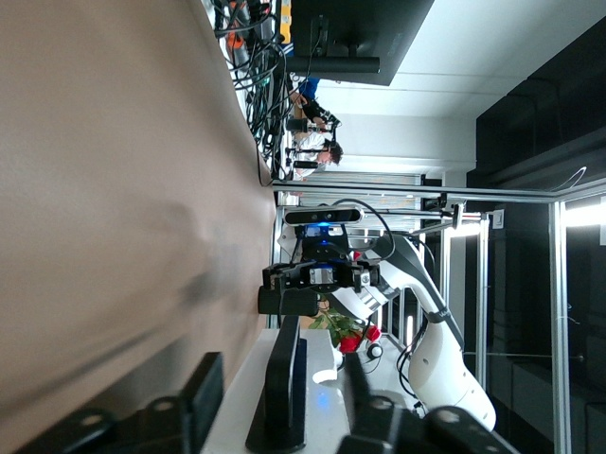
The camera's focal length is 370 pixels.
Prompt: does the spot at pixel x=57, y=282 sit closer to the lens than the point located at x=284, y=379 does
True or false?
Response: false

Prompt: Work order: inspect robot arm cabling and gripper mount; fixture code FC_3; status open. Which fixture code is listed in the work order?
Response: FC_3

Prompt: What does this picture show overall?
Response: A sideways view of a robotics workspace with a white robot arm holding a black gripper and camera, a metal frame, red flowers, tangled cables and a person in the background.

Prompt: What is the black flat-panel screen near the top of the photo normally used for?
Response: It is normally used to display images or information from a computer.

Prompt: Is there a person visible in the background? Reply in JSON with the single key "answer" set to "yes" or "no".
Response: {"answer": "yes"}

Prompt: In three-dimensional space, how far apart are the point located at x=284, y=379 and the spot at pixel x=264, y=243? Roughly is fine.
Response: about 117 cm

